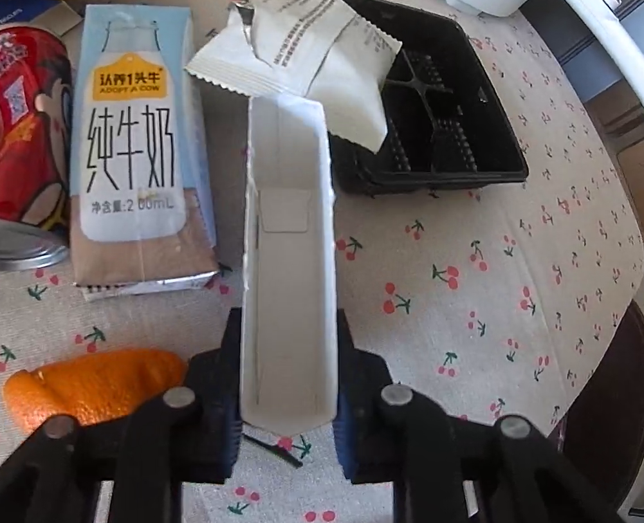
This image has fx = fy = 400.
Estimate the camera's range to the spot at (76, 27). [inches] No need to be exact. Roughly 6 in.
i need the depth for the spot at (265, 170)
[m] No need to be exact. That's 0.10 m.
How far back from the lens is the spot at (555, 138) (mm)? The depth is 288 mm.
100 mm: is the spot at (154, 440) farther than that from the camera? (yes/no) No
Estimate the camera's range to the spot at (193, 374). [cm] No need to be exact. The spot at (193, 374) sits about 9 cm away.
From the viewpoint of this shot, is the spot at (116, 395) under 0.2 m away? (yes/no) Yes
